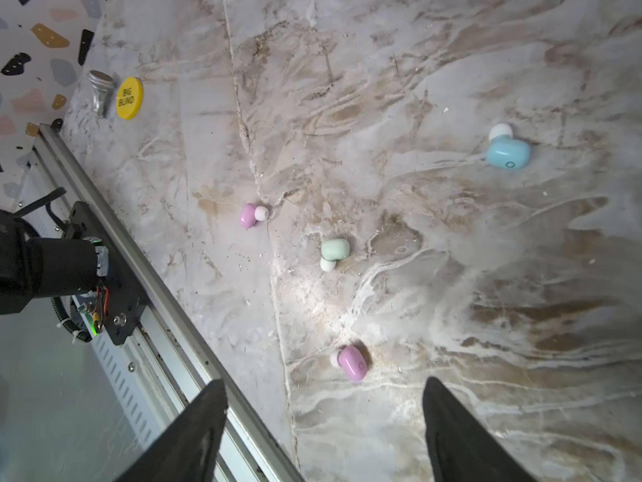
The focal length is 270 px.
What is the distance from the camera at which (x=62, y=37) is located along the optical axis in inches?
17.09

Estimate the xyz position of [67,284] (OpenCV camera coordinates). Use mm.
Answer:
(-283, 45, 304)

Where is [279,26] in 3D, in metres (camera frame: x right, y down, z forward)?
(-0.037, -0.184, 0.246)

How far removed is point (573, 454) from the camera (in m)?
0.14

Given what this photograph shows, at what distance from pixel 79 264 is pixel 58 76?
1.172 ft

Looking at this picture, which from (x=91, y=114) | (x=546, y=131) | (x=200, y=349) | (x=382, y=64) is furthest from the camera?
(x=91, y=114)

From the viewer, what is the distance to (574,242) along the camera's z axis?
0.14 metres

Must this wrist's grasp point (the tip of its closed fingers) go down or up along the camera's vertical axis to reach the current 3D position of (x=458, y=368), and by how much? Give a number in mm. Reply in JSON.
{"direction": "down", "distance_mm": 24}

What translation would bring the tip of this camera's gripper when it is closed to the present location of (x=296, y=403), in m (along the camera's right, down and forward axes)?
(-0.021, 0.071, 0.120)

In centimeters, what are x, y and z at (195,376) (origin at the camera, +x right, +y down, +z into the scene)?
(-12.4, 12.5, 26.9)

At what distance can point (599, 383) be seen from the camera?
5.40 inches

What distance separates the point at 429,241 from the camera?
0.18 metres

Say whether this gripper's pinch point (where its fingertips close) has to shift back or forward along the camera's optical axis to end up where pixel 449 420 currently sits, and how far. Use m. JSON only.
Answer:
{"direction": "back", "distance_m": 0.020}

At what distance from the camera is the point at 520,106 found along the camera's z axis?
0.523ft

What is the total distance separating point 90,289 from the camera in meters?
0.33

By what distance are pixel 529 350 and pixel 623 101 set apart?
13.3 cm

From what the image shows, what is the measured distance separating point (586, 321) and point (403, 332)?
0.10 meters

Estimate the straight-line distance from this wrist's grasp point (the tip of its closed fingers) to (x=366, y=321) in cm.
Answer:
10.4

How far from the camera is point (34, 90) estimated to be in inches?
17.56

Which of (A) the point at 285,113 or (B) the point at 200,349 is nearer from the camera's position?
(A) the point at 285,113

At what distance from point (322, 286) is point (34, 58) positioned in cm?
58.3

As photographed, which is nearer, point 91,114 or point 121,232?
point 121,232

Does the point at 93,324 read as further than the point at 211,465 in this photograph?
Yes

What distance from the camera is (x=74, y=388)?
14.29 inches

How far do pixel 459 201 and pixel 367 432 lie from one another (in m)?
0.16

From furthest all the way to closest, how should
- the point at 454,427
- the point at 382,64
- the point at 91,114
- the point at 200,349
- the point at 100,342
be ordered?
1. the point at 91,114
2. the point at 100,342
3. the point at 200,349
4. the point at 382,64
5. the point at 454,427

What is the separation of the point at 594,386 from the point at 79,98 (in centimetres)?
64.6
